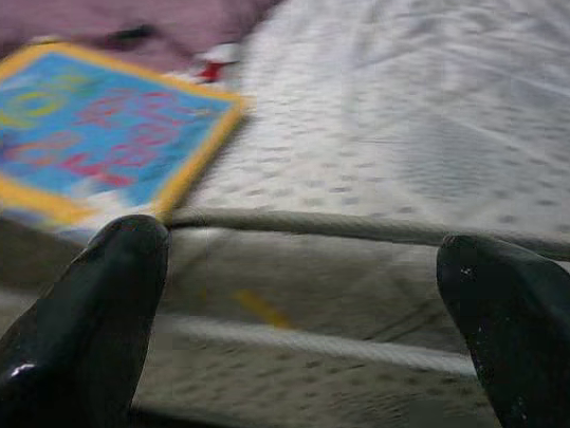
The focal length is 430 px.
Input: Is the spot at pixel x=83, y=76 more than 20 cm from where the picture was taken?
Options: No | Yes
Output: Yes
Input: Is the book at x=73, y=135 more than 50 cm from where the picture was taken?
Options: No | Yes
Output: No
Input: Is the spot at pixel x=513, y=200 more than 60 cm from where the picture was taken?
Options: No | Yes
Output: No
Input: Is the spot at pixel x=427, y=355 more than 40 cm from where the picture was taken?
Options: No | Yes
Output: No
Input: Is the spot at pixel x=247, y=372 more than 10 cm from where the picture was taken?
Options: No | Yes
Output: Yes
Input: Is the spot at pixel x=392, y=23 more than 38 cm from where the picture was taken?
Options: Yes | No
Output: Yes
